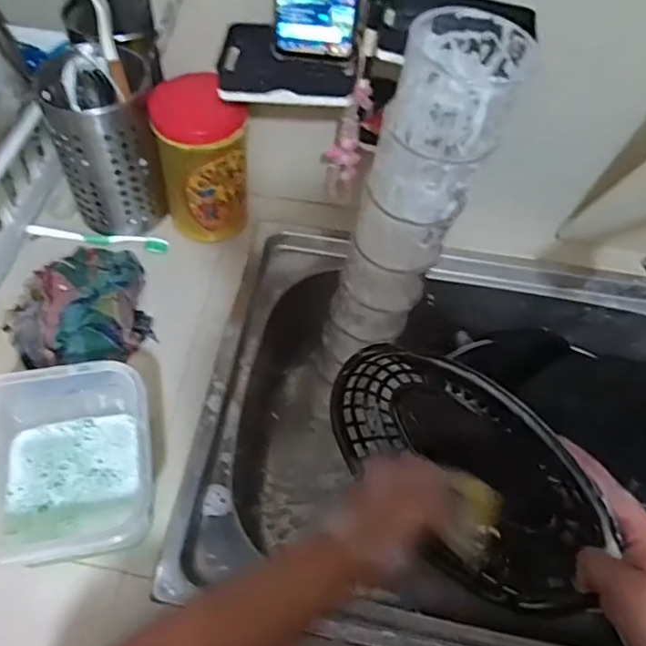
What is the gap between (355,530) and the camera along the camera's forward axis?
0.407m

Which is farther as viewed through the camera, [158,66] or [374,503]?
[158,66]

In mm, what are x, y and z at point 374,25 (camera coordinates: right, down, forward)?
(41, -254, 487)

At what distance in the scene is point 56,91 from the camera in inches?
22.83

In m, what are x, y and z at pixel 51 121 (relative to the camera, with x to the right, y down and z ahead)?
(-0.278, -0.204, 0.541)

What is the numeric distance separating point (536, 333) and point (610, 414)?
0.130 metres

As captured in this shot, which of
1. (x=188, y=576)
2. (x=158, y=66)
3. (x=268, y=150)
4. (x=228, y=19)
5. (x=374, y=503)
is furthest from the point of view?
(x=268, y=150)

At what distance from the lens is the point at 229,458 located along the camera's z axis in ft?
1.795

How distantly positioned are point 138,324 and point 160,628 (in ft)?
1.089

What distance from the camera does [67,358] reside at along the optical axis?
557 millimetres

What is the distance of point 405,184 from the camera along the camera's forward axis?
39.4 centimetres

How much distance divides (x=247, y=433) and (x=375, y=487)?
0.949 ft

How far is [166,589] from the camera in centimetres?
45.6

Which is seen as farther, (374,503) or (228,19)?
(228,19)

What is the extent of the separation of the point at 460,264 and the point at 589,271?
5.79 inches

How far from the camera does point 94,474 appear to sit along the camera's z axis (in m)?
0.472

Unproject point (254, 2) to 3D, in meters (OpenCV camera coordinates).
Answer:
(-0.065, -0.292, 0.507)

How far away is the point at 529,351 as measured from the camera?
730 mm

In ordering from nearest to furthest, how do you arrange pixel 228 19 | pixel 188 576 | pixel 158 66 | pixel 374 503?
pixel 374 503 < pixel 188 576 < pixel 228 19 < pixel 158 66

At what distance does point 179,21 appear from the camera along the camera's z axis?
54.4 cm

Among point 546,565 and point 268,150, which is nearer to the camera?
point 546,565

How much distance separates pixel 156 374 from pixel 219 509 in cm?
15.2

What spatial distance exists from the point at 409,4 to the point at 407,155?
214mm
